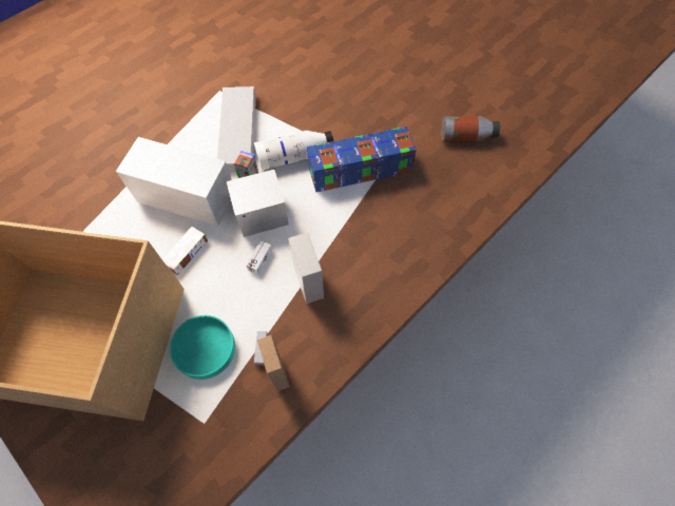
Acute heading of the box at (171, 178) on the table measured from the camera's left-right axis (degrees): 18 degrees
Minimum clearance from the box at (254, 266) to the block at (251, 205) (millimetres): 27 millimetres
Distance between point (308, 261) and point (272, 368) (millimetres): 162 millimetres
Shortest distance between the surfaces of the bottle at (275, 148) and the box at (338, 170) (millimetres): 10 millimetres
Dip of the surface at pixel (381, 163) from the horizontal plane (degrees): 90 degrees
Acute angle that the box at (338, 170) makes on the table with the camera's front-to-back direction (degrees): 76 degrees
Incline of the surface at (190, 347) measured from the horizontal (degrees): 0 degrees
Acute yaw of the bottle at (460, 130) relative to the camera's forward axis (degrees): 89 degrees
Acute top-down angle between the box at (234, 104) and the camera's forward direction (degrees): 2 degrees
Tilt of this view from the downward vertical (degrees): 27 degrees
